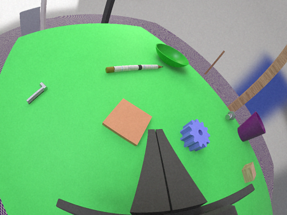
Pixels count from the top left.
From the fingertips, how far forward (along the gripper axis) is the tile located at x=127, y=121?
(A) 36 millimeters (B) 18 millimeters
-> A
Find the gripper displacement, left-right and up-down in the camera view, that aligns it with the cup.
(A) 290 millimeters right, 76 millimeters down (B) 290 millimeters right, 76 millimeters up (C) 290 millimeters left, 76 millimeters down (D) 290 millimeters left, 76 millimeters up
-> A
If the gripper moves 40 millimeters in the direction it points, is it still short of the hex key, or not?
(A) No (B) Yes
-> A
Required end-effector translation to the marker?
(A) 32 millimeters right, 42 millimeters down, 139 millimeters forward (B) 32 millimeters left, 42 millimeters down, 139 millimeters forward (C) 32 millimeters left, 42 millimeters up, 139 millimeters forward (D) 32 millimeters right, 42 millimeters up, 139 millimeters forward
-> C
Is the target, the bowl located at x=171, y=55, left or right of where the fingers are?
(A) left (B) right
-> B
